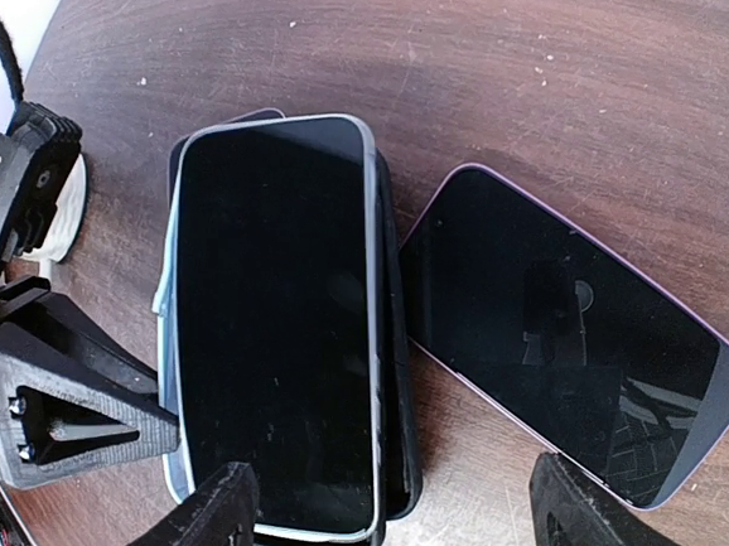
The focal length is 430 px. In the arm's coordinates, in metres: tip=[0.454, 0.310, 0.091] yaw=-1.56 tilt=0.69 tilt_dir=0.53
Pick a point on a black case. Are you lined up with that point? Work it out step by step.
Black case: pixel (400, 469)
Where the gripper would land if lowered vertically: (463, 421)
Offset right in the picture ≈ -0.017 m
Offset up in the picture ≈ -0.013 m
Picture right, in the arm's axes = (cos(yaw), sin(yaw)) = (cos(-1.56), sin(-1.56)) = (0.011, -1.000)
Picture up, in the arm's axes = (-sin(yaw), cos(yaw)) = (1.000, 0.011)
Move = offset right × picture right + offset up × picture up = -0.017 × (0.011, -1.000) + (-0.013) × (1.000, 0.011) = (-0.013, 0.017) m
Target = tip + move = (0.454, 0.310) + (-0.013, 0.017) = (0.441, 0.327) m
Length of the move = √((-0.013)² + 0.017²) = 0.021 m
Lined up (within 0.02 m)? 0.021 ≥ 0.02, so no
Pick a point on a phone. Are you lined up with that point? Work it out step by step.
Phone: pixel (526, 308)
Where the gripper would land if lowered vertically: (463, 421)
Offset right in the picture ≈ 0.026 m
Offset up in the picture ≈ 0.044 m
Picture right, in the arm's axes = (cos(yaw), sin(yaw)) = (cos(-1.56), sin(-1.56)) = (0.011, -1.000)
Picture up, in the arm's axes = (-sin(yaw), cos(yaw)) = (1.000, 0.011)
Move = offset right × picture right + offset up × picture up = 0.026 × (0.011, -1.000) + 0.044 × (1.000, 0.011) = (0.044, -0.026) m
Target = tip + move = (0.454, 0.310) + (0.044, -0.026) = (0.498, 0.284) m
Length of the move = √(0.044² + (-0.026)²) = 0.051 m
Lined up (within 0.02 m)? 0.051 ≥ 0.02, so no
